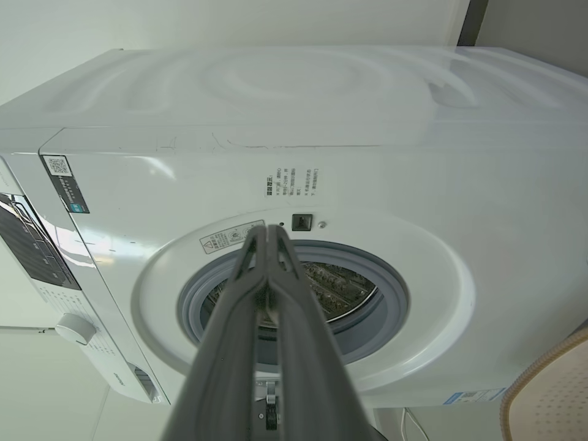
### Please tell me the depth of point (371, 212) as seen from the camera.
31.6 cm

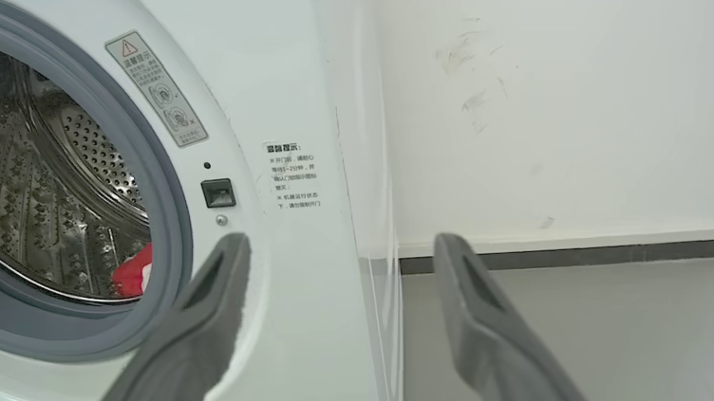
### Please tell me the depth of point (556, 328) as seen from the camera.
85.4 cm

